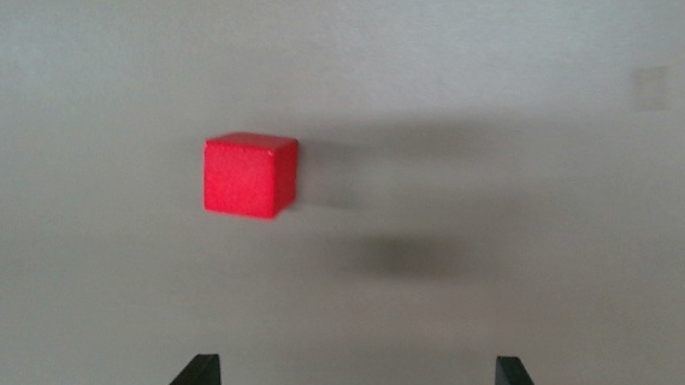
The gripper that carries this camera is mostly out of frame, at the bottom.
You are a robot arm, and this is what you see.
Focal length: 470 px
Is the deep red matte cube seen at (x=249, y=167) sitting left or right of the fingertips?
left
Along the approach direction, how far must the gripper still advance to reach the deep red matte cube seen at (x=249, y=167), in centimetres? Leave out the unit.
15.1
